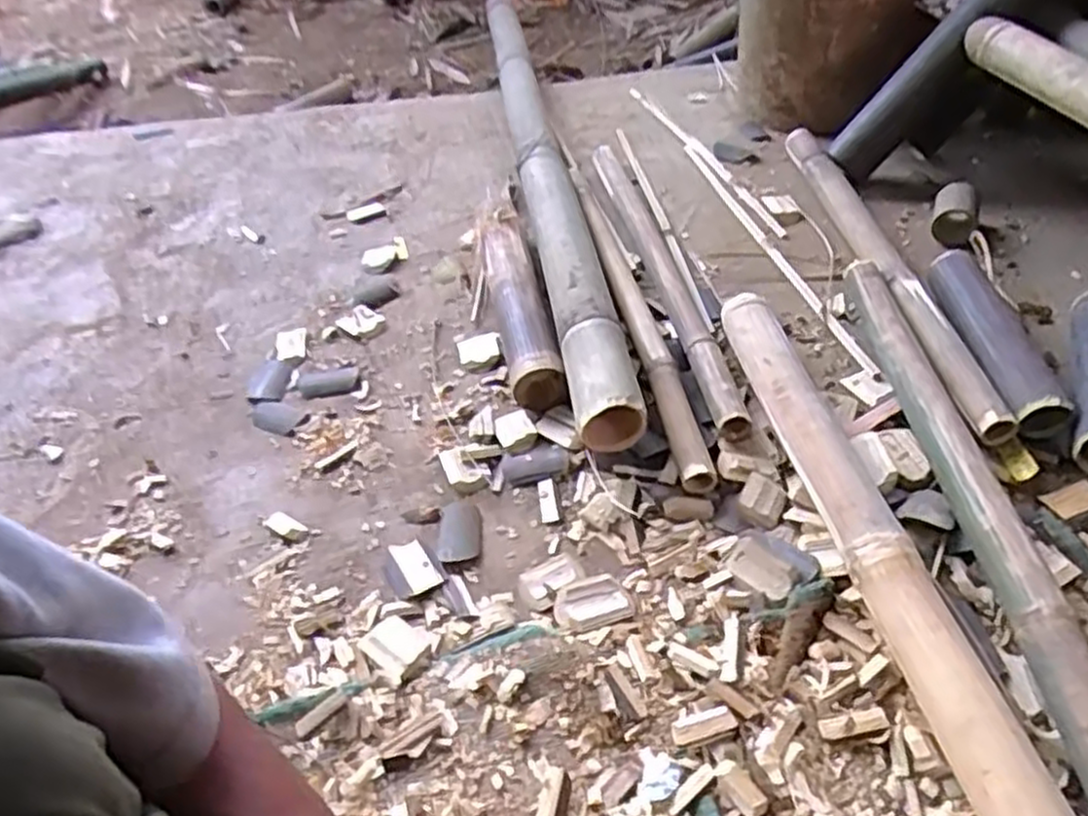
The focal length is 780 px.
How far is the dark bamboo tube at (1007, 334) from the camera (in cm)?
84.9
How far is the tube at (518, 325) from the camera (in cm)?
97.9
